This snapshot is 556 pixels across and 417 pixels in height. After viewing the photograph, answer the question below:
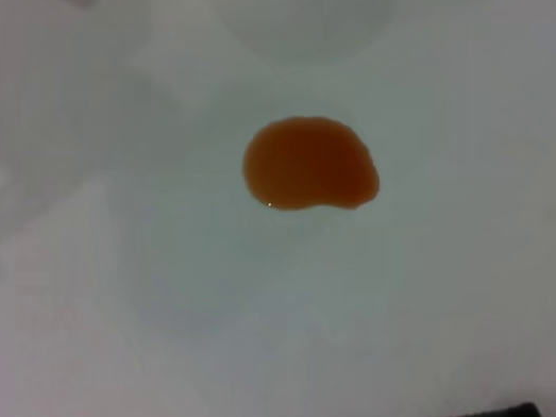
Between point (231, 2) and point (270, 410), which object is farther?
point (231, 2)

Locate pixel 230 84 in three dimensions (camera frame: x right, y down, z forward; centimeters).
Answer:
(-2.0, -5.3, 27.7)

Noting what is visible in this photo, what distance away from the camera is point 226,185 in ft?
0.854

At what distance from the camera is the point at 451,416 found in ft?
0.738

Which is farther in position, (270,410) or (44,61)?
(44,61)

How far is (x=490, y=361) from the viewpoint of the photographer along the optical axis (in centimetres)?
23.1

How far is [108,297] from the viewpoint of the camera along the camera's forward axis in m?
0.246

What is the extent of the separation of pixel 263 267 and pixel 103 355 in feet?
0.218

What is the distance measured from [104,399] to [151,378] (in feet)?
0.058

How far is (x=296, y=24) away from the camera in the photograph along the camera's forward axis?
0.937ft

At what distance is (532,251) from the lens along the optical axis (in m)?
0.245

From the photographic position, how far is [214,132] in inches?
10.59

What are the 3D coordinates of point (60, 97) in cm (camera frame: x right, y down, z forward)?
(-9.2, -4.7, 27.8)

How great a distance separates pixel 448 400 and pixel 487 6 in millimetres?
170

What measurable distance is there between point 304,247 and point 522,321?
85mm

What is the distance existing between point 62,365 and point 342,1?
0.626ft

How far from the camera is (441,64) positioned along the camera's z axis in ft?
0.904

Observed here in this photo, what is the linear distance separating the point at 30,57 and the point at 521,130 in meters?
0.211

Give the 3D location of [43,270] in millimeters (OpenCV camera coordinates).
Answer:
(-90, 24, 252)

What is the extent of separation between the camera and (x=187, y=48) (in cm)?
28.4
